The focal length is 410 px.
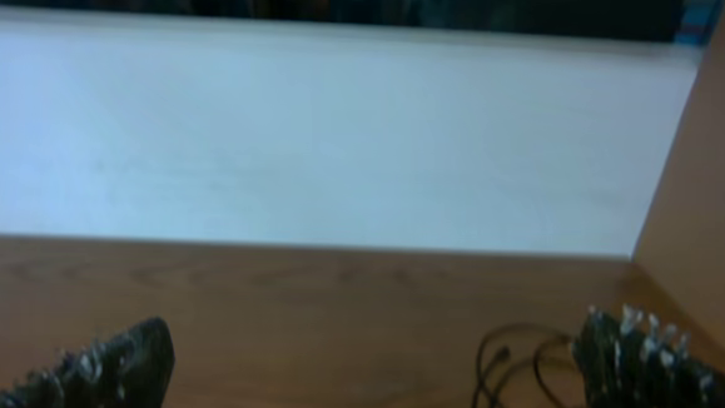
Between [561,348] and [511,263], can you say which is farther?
[511,263]

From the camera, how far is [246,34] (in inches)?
23.68

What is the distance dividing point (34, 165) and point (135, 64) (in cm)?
26.1

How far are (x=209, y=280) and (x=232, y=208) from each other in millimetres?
134

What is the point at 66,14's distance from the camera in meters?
0.58

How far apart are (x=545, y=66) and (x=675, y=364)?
66.2 centimetres

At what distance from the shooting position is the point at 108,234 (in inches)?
28.97

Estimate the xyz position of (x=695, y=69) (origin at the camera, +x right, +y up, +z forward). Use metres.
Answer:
(0.533, 0.215, 0.639)

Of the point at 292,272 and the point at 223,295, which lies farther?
the point at 292,272

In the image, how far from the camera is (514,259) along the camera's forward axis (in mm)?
744

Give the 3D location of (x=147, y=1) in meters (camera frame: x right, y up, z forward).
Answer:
(-0.316, 0.297, 0.597)

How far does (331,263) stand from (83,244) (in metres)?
0.45

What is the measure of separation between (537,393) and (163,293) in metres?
0.54

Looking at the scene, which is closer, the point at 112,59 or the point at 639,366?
the point at 639,366

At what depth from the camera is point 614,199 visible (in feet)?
2.41

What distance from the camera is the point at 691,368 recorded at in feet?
0.21

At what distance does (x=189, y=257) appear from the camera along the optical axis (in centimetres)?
70.5

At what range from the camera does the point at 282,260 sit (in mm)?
710

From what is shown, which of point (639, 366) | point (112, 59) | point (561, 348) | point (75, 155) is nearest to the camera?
point (639, 366)

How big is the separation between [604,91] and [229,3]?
60.3 centimetres

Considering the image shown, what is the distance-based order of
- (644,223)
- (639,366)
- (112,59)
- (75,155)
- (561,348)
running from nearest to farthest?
1. (639,366)
2. (561,348)
3. (112,59)
4. (75,155)
5. (644,223)

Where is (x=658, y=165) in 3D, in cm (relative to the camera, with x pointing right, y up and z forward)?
(52.6, 6.8, 71.0)

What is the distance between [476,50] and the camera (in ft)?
2.04
